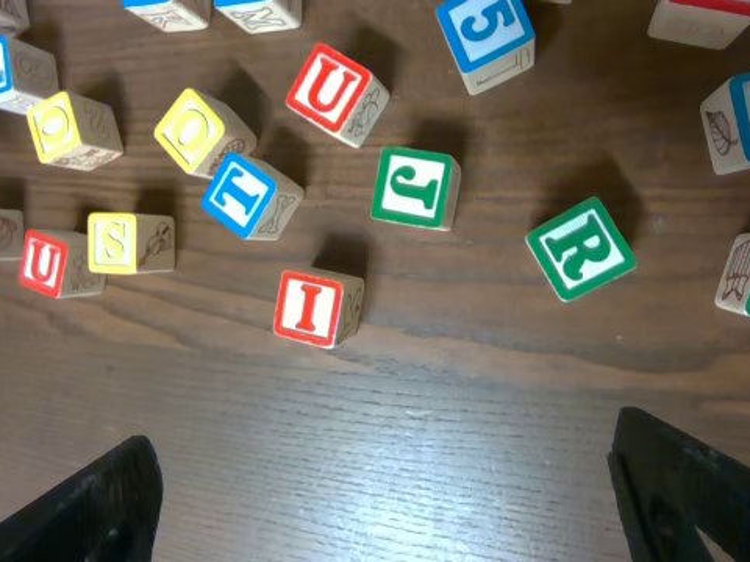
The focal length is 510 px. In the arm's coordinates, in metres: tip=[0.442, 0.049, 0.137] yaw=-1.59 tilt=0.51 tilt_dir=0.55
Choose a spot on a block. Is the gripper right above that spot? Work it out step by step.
Block: at (339, 96)
Where the gripper would land: (459, 355)
Offset right in the image ≈ -0.046 m
Offset up in the image ≈ 0.111 m
Image right, in the arm's axes = (cos(yaw), sin(yaw)) = (cos(-1.59), sin(-1.59)) = (-0.019, -1.000)
Image up, in the arm's axes = (-sin(yaw), cos(yaw)) = (1.000, -0.019)
Move = offset right · image right + offset up · image up = -0.046 · (-0.019, -1.000) + 0.111 · (1.000, -0.019) = (0.112, 0.044) m
New position = tip + move = (0.442, 0.049) + (0.112, 0.044) = (0.554, 0.093) m
Distance to move = √(0.112² + 0.044²) = 0.120 m
Lined up (within 0.02 m)? 0.120 ≥ 0.02, so no
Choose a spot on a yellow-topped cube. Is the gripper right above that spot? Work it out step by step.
Yellow-topped cube: at (132, 239)
Where the gripper would land: (459, 355)
Offset right in the image ≈ -0.155 m
Offset up in the image ≈ 0.053 m
Image right, in the arm's axes = (cos(yaw), sin(yaw)) = (cos(-1.59), sin(-1.59)) = (-0.019, -1.000)
Image up, in the arm's axes = (-sin(yaw), cos(yaw)) = (1.000, -0.019)
Move = offset right · image right + offset up · image up = -0.155 · (-0.019, -1.000) + 0.053 · (1.000, -0.019) = (0.056, 0.154) m
New position = tip + move = (0.442, 0.049) + (0.056, 0.154) = (0.498, 0.203) m
Distance to move = √(0.056² + 0.154²) = 0.164 m
Lined up (within 0.02 m)? 0.164 ≥ 0.02, so no
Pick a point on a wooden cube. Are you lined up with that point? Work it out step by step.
Wooden cube: at (319, 302)
Where the gripper would land: (459, 355)
Offset right in the image ≈ -0.056 m
Offset up in the image ≈ 0.025 m
Image right, in the arm's axes = (cos(yaw), sin(yaw)) = (cos(-1.59), sin(-1.59)) = (-0.019, -1.000)
Image up, in the arm's axes = (-sin(yaw), cos(yaw)) = (1.000, -0.019)
Move = offset right · image right + offset up · image up = -0.056 · (-0.019, -1.000) + 0.025 · (1.000, -0.019) = (0.026, 0.056) m
New position = tip + move = (0.442, 0.049) + (0.026, 0.056) = (0.468, 0.105) m
Distance to move = √(0.026² + 0.056²) = 0.062 m
Lined up (within 0.02 m)? 0.062 ≥ 0.02, so no
